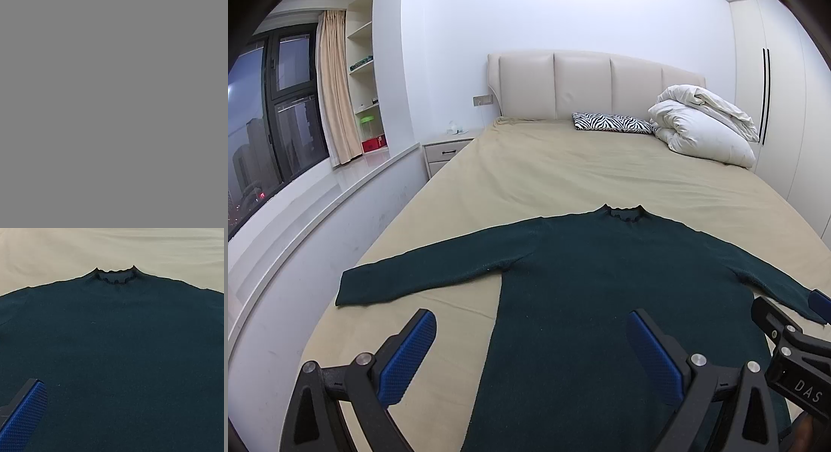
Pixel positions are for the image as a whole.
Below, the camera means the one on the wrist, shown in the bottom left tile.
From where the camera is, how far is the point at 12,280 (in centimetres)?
50.7

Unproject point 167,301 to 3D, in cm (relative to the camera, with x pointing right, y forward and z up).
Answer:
(9.1, 38.0, 6.3)

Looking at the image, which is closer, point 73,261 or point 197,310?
point 197,310

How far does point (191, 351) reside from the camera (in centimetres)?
30.2

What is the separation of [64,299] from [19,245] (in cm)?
41.4

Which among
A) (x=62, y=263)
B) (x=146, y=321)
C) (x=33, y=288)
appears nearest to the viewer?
(x=146, y=321)

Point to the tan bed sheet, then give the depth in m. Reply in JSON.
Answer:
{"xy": [136, 232], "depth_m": 0.682}

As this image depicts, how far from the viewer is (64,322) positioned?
0.363 metres

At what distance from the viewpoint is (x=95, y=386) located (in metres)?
0.278

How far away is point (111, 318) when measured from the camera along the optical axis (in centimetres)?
36.2

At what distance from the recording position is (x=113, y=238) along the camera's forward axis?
65.5cm

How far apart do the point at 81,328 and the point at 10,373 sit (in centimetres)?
12.3

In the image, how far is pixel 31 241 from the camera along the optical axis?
2.250ft

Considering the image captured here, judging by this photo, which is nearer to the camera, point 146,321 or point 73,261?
point 146,321

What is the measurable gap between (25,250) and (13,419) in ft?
2.160

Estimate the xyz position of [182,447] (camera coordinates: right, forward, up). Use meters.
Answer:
(0.066, 0.214, -0.110)

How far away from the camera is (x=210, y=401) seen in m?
0.246

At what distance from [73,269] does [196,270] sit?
0.283 m
